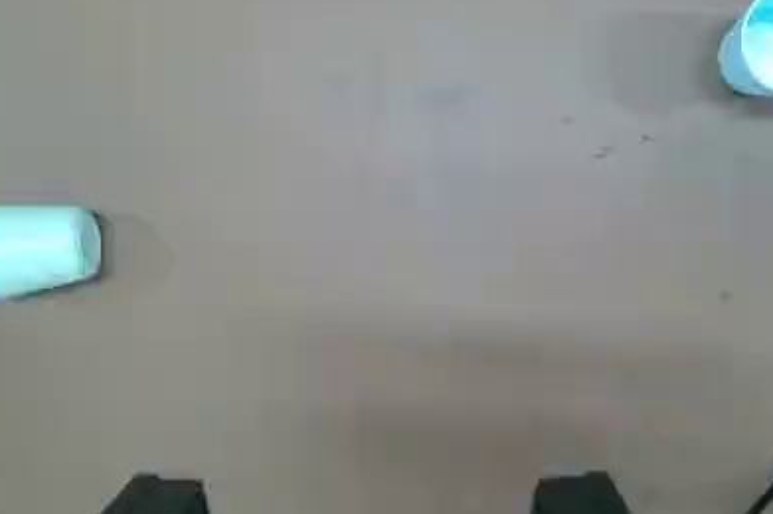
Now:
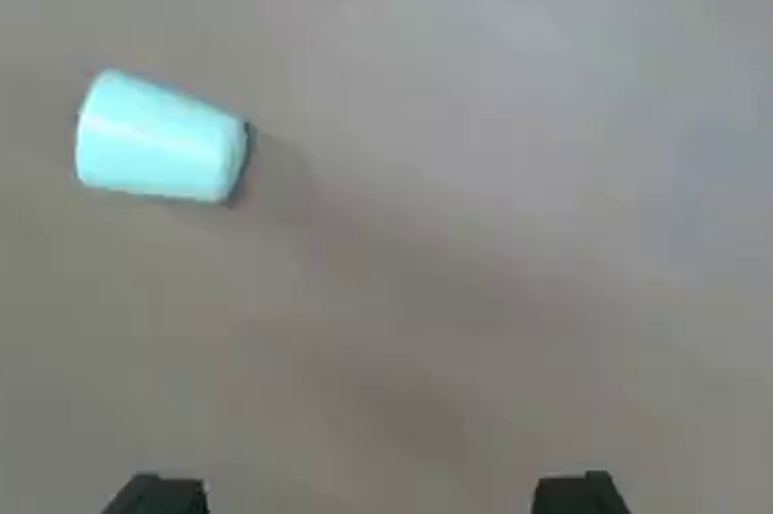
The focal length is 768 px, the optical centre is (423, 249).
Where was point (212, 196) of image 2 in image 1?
[82, 276]
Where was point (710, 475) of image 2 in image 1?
[560, 357]
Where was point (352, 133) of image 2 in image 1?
[177, 191]
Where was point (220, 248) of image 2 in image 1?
[109, 318]
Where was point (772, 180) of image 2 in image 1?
[505, 106]
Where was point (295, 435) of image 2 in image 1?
[221, 449]
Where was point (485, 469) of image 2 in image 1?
[380, 420]
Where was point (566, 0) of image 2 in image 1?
[296, 33]
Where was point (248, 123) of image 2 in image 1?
[94, 212]
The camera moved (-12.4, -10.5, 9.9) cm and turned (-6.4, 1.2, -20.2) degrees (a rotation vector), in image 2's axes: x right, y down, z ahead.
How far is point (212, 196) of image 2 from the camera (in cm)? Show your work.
Match in image 1: (82, 276)
Lens distortion: small
Corrected for the turn = (82, 276) rotated by (6.4, -1.2, 20.2) degrees = (86, 67)
Parallax in y = 67 - 196 = -129 px
Pixels from centre = 67 - 249 = -182 px
Depth = (focal length · move down - pixels from centre · move ahead) / parallax = (768 · (-10.5) - (-182) · 9.9) / (-129) = (-8064 - (-1801.8)) / (-129) = -6262.2 / (-129) = 48.5 cm
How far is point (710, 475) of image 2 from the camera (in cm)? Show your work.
Match in image 1: (560, 357)
Lens distortion: small
Corrected for the turn = (560, 357) rotated by (6.4, -1.2, 20.2) degrees = (512, 309)
Parallax in x = 512 - 710 = -198 px
Pixels from centre = 512 - 423 = 89 px
Depth = (focal length · move right - pixels from centre · move ahead) / parallax = (768 · (-12.4) - 89 · 9.9) / (-198) = (-9523.2 - 881.1) / (-198) = -10404.3 / (-198) = 52.5 cm
